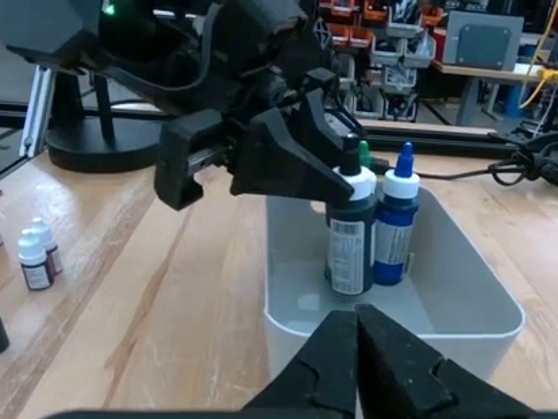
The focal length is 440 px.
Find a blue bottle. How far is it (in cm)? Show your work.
Location: (397, 204)
Edges: (381, 285), (410, 144)
Size in the image = √((410 − 381)² + (285 − 144)²) = 144 px
True size ≈ 11.7 cm
Distance = focal length × true size / size in the image = 440 × 11.7 / 144 = 35.8 cm
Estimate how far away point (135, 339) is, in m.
0.305
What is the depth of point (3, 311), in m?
0.319
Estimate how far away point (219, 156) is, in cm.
26.6
